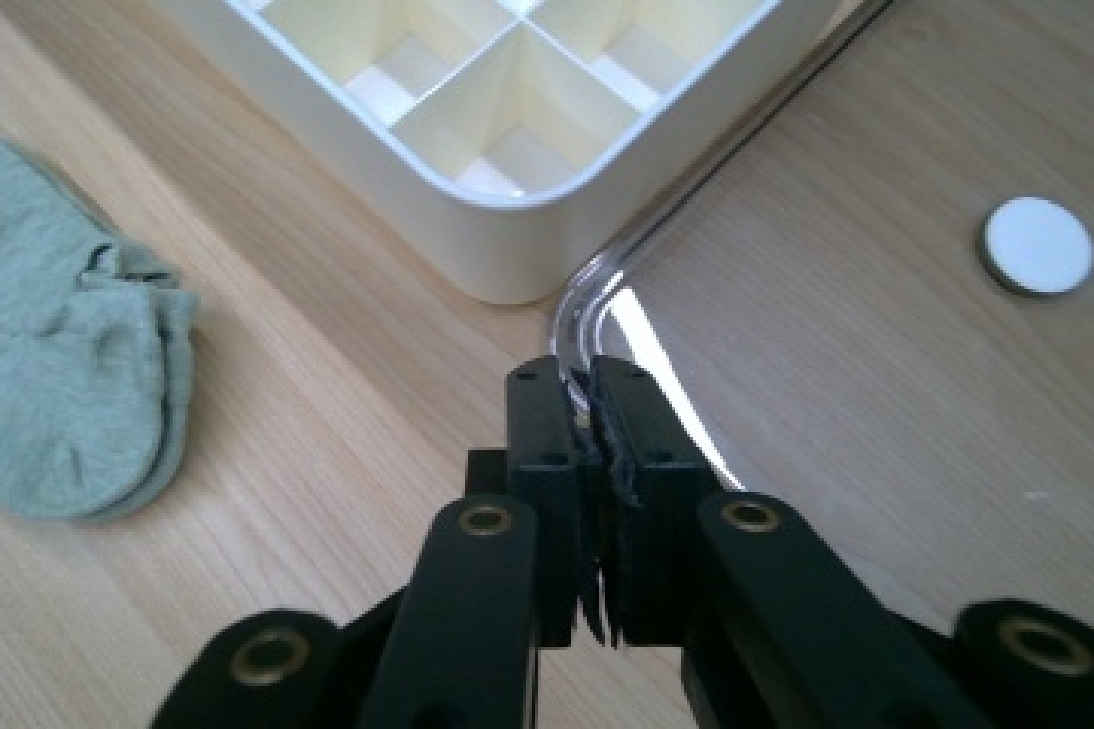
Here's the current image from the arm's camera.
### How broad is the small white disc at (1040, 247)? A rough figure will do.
About 0.04 m.

